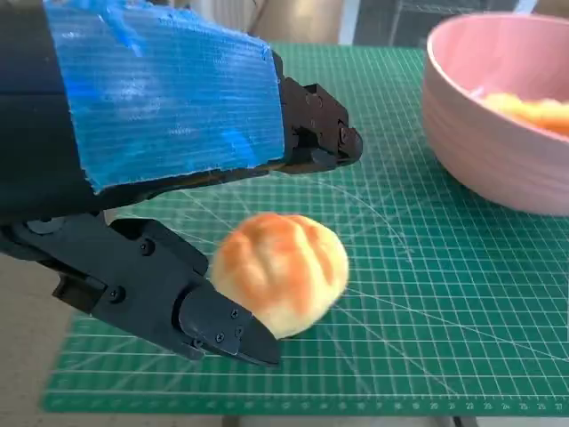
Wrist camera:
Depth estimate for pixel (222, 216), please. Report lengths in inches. 9.9 in
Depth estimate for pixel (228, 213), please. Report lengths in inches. 10.0 in
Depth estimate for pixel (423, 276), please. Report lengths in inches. 8.9 in
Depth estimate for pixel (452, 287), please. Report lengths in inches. 8.7 in
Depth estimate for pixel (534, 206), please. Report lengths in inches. 8.2 in
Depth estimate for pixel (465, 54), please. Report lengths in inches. 10.9 in
